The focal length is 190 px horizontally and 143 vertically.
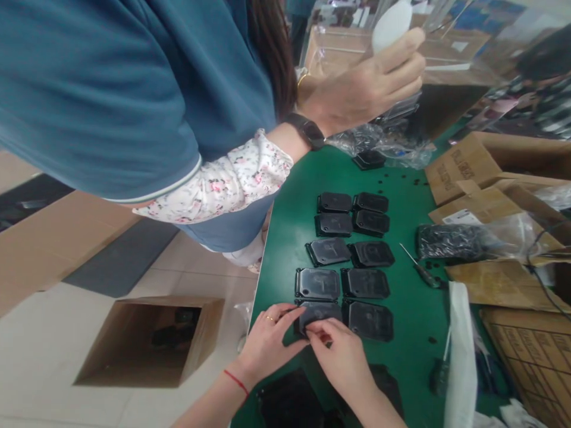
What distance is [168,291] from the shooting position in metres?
1.12

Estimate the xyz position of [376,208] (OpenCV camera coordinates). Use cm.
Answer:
(26.5, -2.1, 56.5)

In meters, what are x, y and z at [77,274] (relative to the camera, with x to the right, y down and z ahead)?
(-1.126, 0.434, 0.964)

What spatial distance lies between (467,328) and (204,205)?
1.963ft

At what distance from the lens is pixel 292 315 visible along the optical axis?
0.35 m

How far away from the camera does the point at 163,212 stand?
184mm

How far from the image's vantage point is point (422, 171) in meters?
0.74

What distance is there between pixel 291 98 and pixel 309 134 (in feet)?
0.44

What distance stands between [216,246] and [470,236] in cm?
60.5

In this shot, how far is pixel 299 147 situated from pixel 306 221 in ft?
1.14

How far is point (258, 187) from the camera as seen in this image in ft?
0.71

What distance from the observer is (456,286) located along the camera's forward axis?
45.0cm

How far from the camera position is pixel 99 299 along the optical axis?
861 millimetres

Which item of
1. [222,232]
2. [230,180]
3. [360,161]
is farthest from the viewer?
[360,161]

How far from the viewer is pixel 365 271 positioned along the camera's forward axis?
1.452ft

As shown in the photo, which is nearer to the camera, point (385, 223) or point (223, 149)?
point (223, 149)

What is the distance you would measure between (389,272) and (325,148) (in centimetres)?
60.7

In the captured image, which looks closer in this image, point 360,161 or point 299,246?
point 299,246

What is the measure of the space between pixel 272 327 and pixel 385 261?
1.067ft

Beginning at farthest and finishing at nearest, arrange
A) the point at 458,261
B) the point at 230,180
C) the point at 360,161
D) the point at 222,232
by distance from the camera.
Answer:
the point at 360,161 → the point at 458,261 → the point at 222,232 → the point at 230,180

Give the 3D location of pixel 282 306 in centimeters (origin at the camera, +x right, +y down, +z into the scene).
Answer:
(-0.7, 24.5, 37.2)

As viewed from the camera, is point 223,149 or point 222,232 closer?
point 223,149

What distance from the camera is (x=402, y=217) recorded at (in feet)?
1.97
